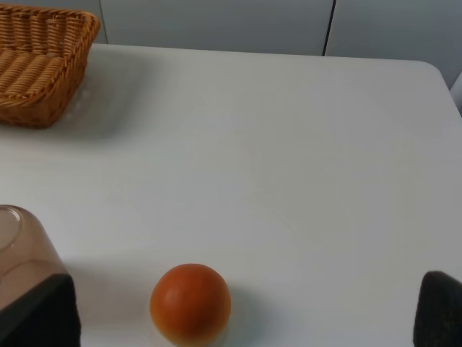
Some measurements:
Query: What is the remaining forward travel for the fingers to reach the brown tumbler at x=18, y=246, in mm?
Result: 176 millimetres.
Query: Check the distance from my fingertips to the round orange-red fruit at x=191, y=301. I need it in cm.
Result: 22.4 centimetres.
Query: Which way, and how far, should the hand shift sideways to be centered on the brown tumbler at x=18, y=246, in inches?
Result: Left by 6.2 inches.
